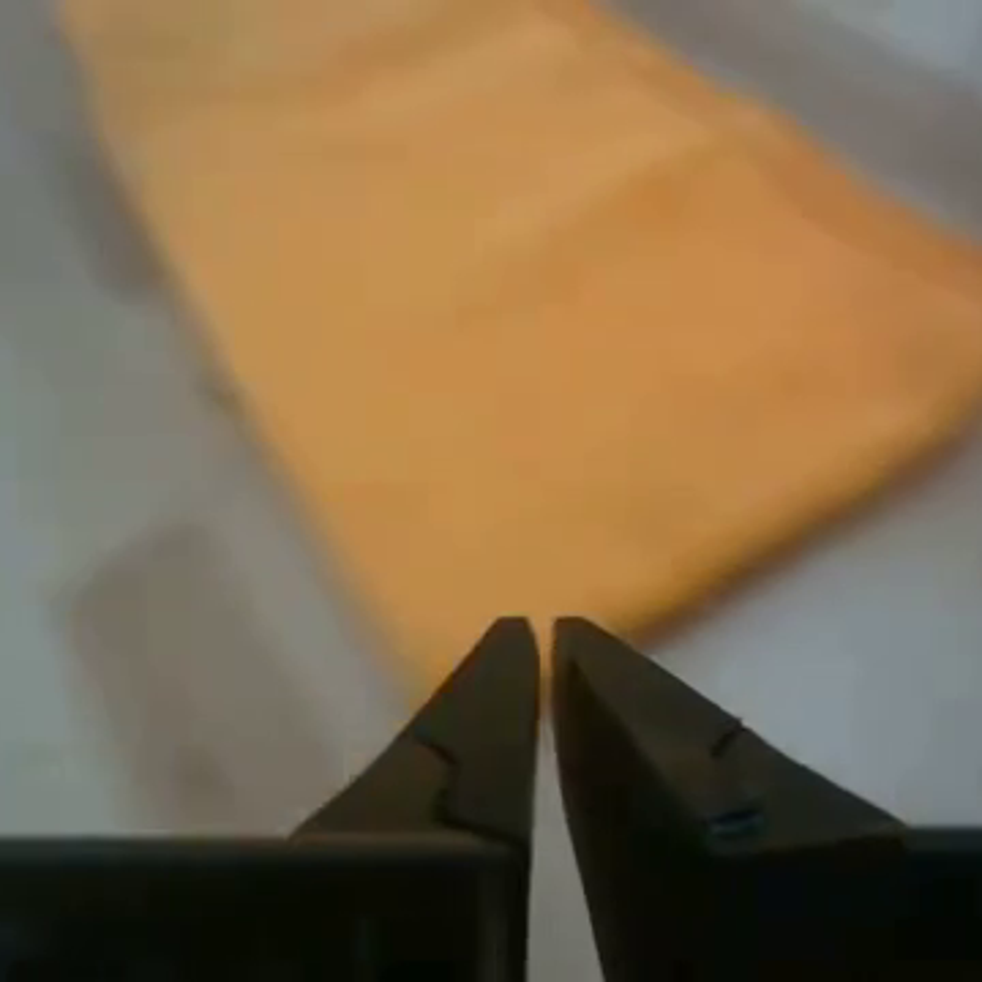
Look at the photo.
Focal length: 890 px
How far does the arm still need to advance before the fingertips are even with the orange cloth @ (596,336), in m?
0.110 meters
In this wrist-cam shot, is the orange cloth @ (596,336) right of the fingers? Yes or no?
yes
